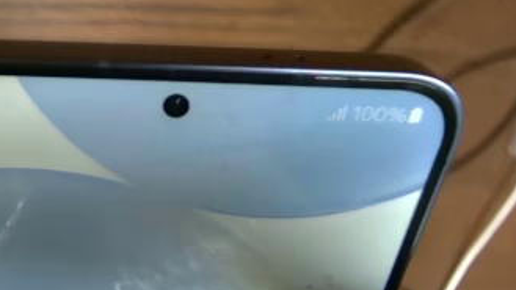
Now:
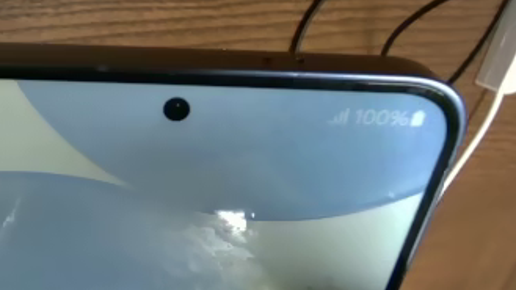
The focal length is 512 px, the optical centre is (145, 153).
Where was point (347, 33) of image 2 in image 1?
hidden
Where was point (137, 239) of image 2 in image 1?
moved
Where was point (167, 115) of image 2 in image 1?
moved
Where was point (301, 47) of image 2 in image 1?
hidden
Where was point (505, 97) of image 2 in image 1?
out of view
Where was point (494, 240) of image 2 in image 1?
out of view
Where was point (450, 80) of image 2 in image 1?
[481, 147]
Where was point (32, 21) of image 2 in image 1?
hidden
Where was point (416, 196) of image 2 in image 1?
on the gripper
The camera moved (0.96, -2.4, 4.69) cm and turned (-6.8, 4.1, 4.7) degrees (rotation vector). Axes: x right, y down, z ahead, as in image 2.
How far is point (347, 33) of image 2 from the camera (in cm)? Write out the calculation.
Match in image 1: hidden, so can't triangulate
Depth by eye ~ 34.7 cm
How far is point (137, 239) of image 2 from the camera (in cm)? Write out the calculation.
Match in image 1: it moved, so can't triangulate
Depth by eye ~ 7.3 cm
